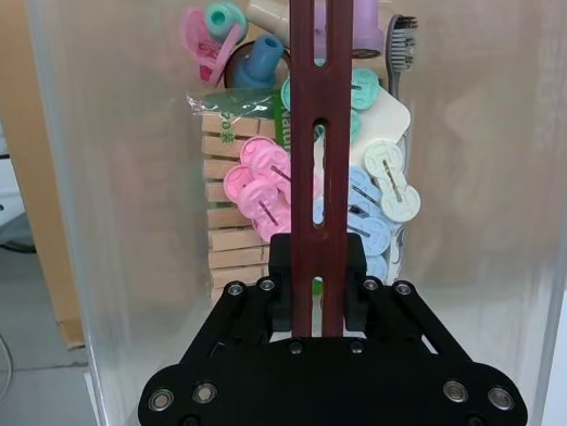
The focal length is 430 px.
The depth of the spot at x=16, y=416 is 97.5cm.
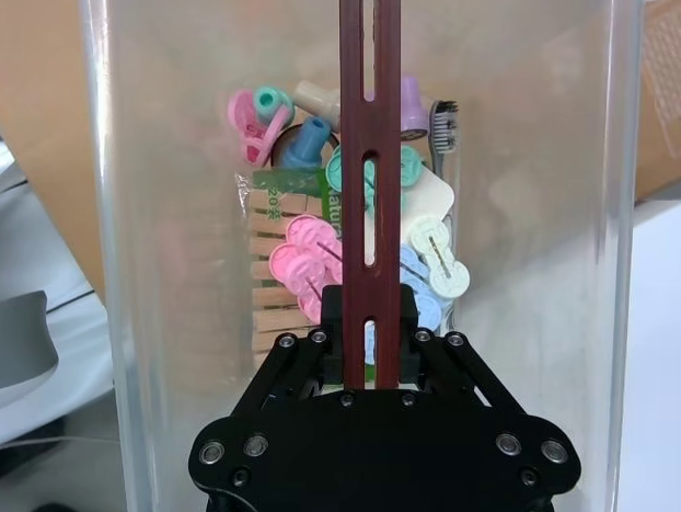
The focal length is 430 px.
The depth of the spot at x=106, y=442 is 97.5cm.
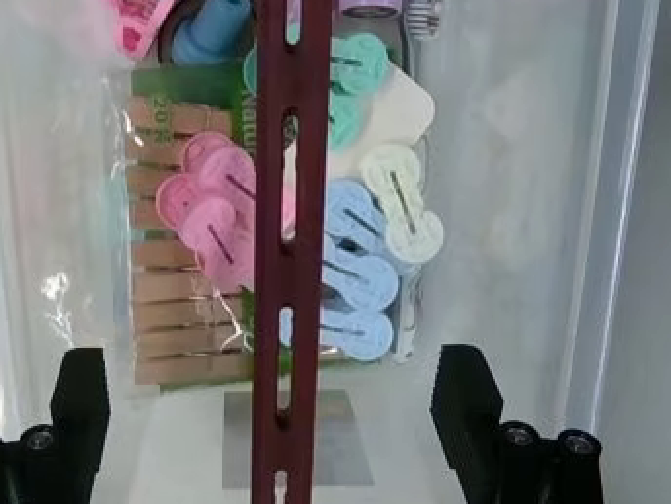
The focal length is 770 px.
The depth of the spot at x=340, y=84 is 30.3cm.
